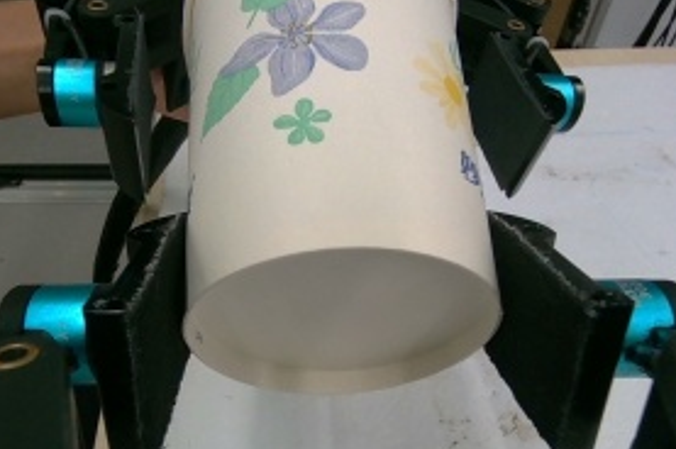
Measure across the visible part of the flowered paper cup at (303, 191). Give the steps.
True span ≈ 4.7 cm
Edge pixels: (194, 191), (479, 191)
Span in pixels = 479 - 194 = 285 px
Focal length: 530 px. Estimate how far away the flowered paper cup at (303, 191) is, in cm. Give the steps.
Depth = focal length * true span / span in pixels = 530 * 4.7 / 285 = 8.7 cm
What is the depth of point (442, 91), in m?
0.088
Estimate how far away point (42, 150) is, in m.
1.529
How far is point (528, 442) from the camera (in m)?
0.231
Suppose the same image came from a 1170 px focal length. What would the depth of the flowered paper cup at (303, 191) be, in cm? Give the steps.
Depth = focal length * true span / span in pixels = 1170 * 4.7 / 285 = 19.3 cm
